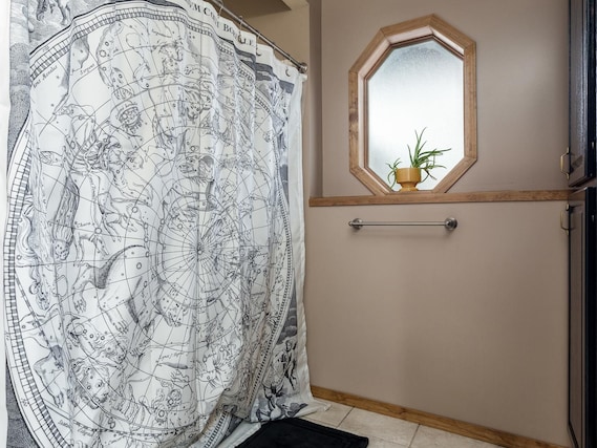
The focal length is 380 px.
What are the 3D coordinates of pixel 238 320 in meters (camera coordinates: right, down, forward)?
(-0.24, 0.39, 1.53)

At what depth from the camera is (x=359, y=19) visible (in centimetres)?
210

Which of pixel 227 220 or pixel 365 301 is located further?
pixel 365 301

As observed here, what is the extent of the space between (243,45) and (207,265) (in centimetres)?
94

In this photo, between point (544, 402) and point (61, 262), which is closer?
point (61, 262)

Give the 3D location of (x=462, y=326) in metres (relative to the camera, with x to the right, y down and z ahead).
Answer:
(0.73, 0.46, 1.69)

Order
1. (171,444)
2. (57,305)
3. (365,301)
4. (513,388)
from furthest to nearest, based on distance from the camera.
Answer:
(365,301) → (513,388) → (171,444) → (57,305)

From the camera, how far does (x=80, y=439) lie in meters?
1.04

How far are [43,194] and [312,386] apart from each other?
5.28 feet

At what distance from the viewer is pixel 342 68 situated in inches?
83.9

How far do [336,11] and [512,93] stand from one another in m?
1.07

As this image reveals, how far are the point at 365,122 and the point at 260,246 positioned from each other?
97 centimetres

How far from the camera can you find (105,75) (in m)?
1.08

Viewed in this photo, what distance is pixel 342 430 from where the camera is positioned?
5.59 ft

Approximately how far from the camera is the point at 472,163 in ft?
6.06

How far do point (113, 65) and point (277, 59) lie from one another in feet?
3.41

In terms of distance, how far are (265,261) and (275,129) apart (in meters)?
0.63

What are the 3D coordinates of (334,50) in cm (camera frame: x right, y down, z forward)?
(20, -98, 216)

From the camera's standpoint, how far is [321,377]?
6.65 feet

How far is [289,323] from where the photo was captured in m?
1.90

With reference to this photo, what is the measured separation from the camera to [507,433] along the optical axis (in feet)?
5.21

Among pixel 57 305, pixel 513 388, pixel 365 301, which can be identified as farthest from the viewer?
pixel 365 301

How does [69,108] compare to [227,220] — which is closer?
[69,108]
